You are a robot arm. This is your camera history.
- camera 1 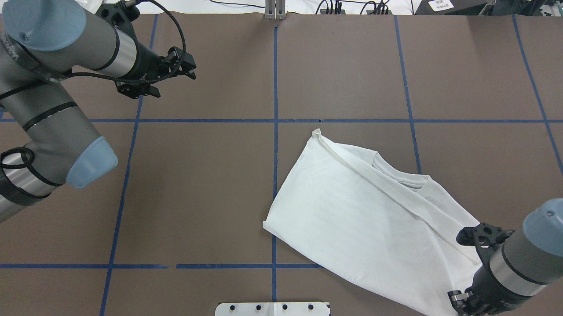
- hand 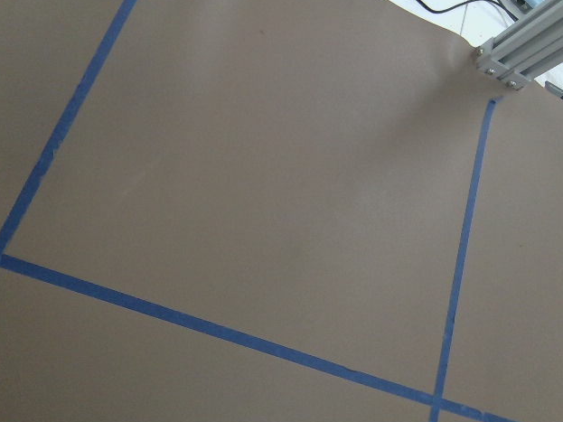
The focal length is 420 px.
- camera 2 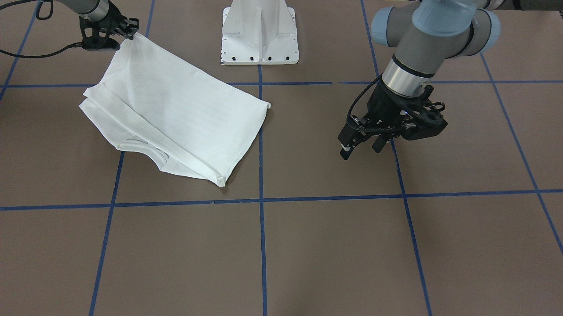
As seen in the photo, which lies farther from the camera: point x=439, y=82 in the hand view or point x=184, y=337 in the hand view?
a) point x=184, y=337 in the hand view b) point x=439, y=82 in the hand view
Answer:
b
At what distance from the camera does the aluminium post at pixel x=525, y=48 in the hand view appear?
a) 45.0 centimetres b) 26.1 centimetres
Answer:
a
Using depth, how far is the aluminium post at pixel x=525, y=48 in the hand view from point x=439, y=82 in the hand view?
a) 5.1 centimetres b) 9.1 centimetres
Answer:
b
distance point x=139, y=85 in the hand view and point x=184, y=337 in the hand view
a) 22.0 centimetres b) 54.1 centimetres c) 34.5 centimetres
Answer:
a
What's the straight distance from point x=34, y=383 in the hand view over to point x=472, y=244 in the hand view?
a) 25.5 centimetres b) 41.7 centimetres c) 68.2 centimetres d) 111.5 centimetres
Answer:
b
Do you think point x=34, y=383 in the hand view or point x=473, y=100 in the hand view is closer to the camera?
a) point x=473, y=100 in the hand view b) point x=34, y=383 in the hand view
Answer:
b
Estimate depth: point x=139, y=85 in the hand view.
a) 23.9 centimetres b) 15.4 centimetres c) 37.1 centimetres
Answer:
c
